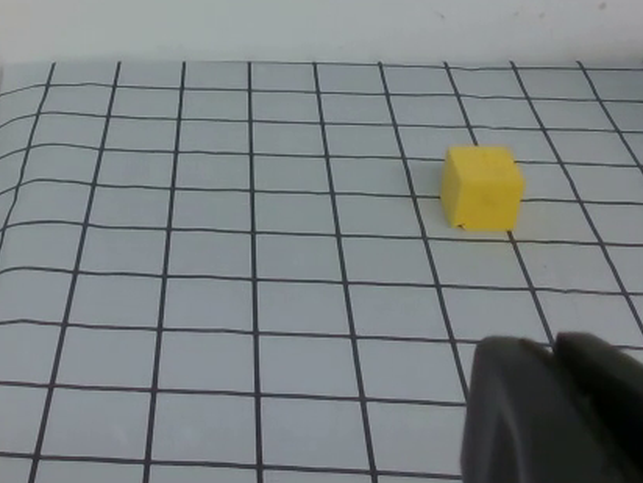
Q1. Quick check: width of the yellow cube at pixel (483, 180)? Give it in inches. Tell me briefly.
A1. The breadth of the yellow cube at pixel (483, 180) is about 1.7 inches.

